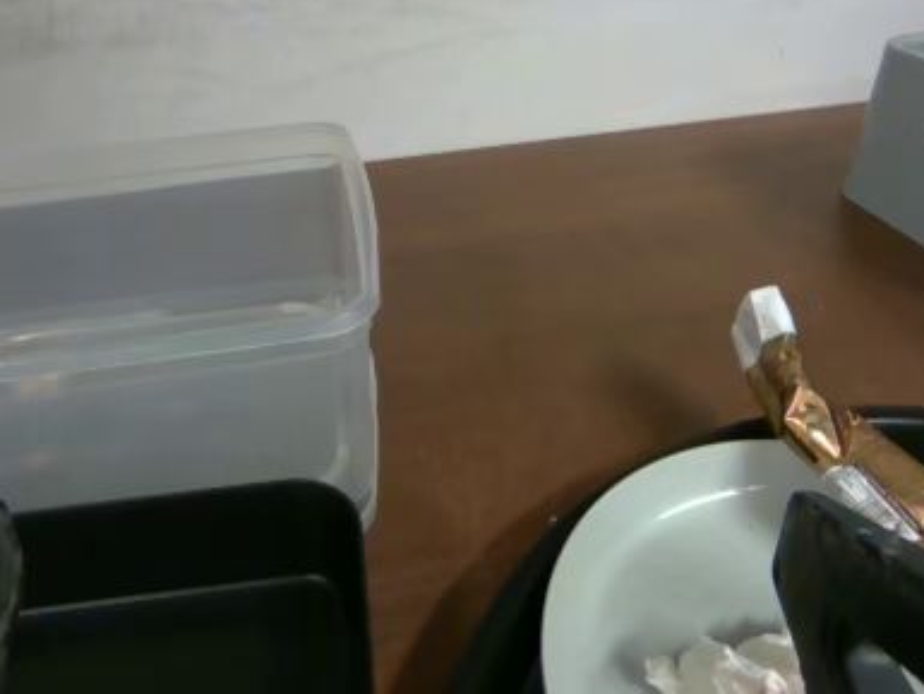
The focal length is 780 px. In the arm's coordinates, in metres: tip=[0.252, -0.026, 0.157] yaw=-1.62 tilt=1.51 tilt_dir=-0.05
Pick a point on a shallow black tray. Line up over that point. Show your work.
Shallow black tray: at (193, 587)
Going straight down, the gripper lands: below the picture
Error right in the picture ≈ -0.090 m
Error up in the picture ≈ 0.127 m
Picture right, in the arm's axes = (cos(yaw), sin(yaw)) = (cos(-1.62), sin(-1.62)) = (-0.049, -0.999)
Picture up, in the arm's axes = (-sin(yaw), cos(yaw)) = (0.999, -0.049)
Move = error right × picture right + error up × picture up = -0.090 × (-0.049, -0.999) + 0.127 × (0.999, -0.049) = (0.131, 0.084) m
Target = tip + move = (0.252, -0.026) + (0.131, 0.084) = (0.383, 0.058) m
Distance to move = √(0.131² + 0.084²) = 0.156 m
Lined up to begin with (within 0.02 m)? 0.156 ≥ 0.02, so no
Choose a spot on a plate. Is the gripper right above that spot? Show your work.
Plate: at (661, 572)
Going straight down, the gripper lands: below the picture
Error right in the picture ≈ 0.080 m
Error up in the picture ≈ 0.116 m
Picture right, in the arm's axes = (cos(yaw), sin(yaw)) = (cos(-1.62), sin(-1.62)) = (-0.049, -0.999)
Picture up, in the arm's axes = (-sin(yaw), cos(yaw)) = (0.999, -0.049)
Move = error right × picture right + error up × picture up = 0.080 × (-0.049, -0.999) + 0.116 × (0.999, -0.049) = (0.112, -0.086) m
Target = tip + move = (0.252, -0.026) + (0.112, -0.086) = (0.364, -0.112) m
Distance to move = √(0.112² + (-0.086)²) = 0.141 m
Lined up (within 0.02 m)? 0.141 ≥ 0.02, so no
